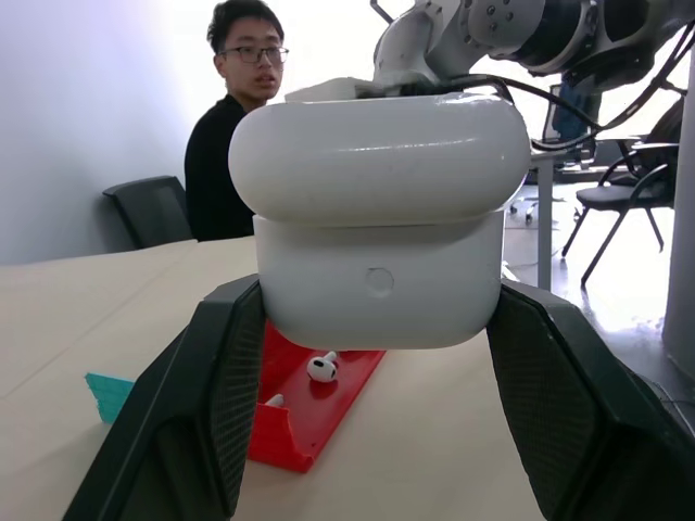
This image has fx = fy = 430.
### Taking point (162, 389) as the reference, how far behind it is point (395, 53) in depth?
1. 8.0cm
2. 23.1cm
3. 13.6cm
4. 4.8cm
2

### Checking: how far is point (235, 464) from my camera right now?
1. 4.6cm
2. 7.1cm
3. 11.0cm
2

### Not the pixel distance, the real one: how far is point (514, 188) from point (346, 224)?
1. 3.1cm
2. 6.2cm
1

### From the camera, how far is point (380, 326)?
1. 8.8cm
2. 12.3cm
1

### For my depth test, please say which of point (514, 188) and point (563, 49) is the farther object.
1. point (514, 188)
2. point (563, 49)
2

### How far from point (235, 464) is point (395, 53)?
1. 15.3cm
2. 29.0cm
2

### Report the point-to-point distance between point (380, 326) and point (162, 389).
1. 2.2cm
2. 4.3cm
2

